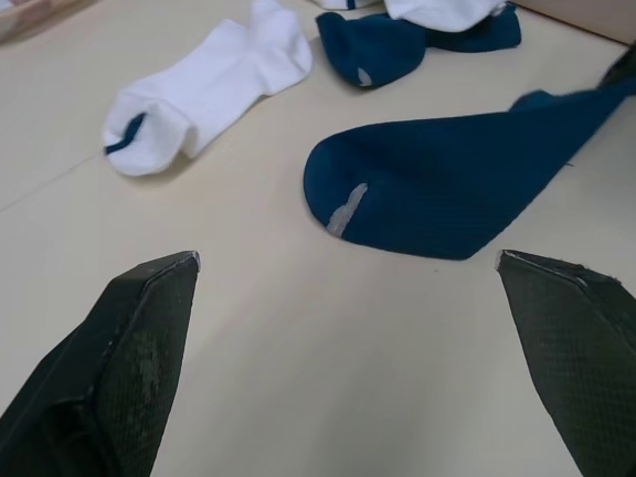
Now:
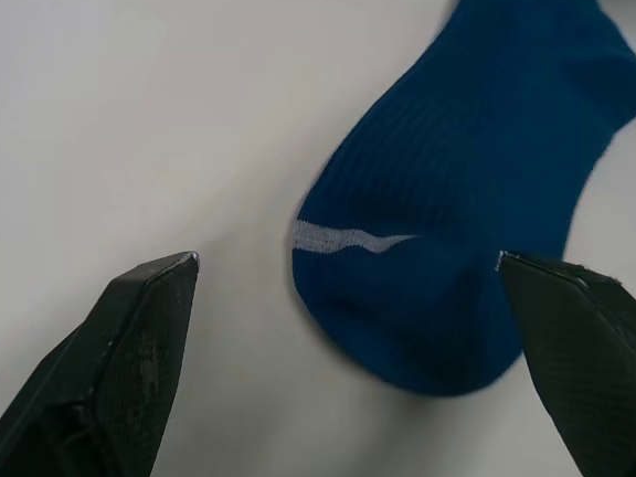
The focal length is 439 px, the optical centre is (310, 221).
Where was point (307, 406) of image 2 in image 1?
[349, 462]
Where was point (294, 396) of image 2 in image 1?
[339, 456]
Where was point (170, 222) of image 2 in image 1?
[241, 346]
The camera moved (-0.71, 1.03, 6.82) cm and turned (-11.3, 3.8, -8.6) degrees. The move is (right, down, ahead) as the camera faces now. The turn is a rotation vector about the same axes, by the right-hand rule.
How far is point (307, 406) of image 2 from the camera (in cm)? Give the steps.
Same point in image 1: (349, 462)
Lens distortion: small
Corrected for the turn = (349, 462) rotated by (11.3, -3.8, 8.6) degrees = (291, 360)
Shift in y = 360 - 406 = -46 px
Pixels from centre = 360 - 221 = 139 px
Depth = (focal length × move down - pixels from centre × move ahead) / shift = (439 × 1.03 - 139 × 6.82) / (-46) = (452.17 - 947.98) / (-46) = -495.81 / (-46) = 10.8 cm
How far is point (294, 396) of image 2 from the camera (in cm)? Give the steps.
Same point in image 1: (339, 456)
Lens distortion: small
Corrected for the turn = (339, 456) rotated by (11.3, -3.8, 8.6) degrees = (282, 354)
Shift in y = 354 - 396 = -42 px
Pixels from centre = 354 - 221 = 133 px
Depth = (focal length × move down - pixels from centre × move ahead) / shift = (439 × 1.03 - 133 × 6.82) / (-42) = (452.17 - 907.06) / (-42) = -454.89 / (-42) = 10.8 cm
